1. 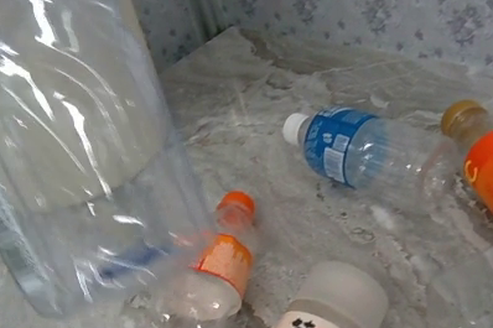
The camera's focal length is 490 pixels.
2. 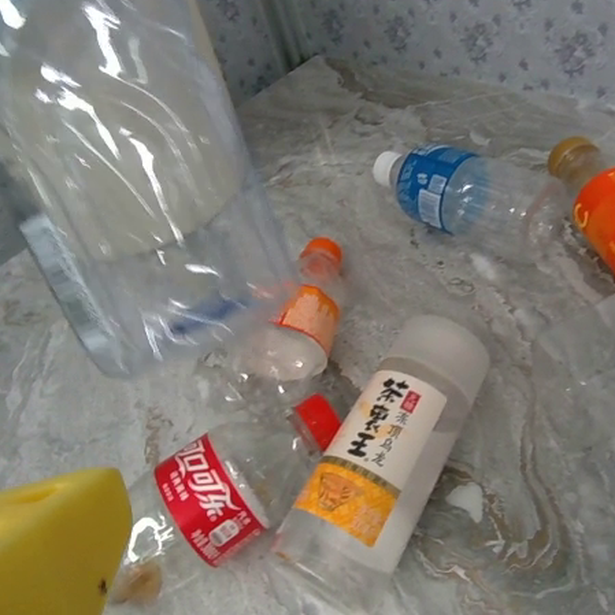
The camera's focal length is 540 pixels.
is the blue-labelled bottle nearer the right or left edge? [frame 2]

Right

